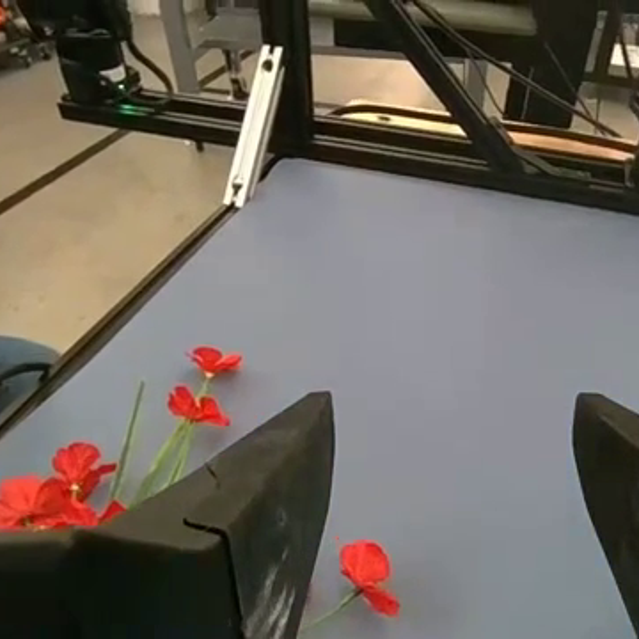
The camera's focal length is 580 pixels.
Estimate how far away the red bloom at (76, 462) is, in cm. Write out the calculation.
Physical span ≈ 2.4 cm
Edge pixels: (62, 448), (98, 484)
Span in the image = √((98 - 62)² + (484 - 448)²) = 51 px
Depth = focal length · physical span / span in the image = 580 · 2.4 / 51 = 27.3 cm
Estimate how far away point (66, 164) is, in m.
2.28
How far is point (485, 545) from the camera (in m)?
0.28
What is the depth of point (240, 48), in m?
2.49
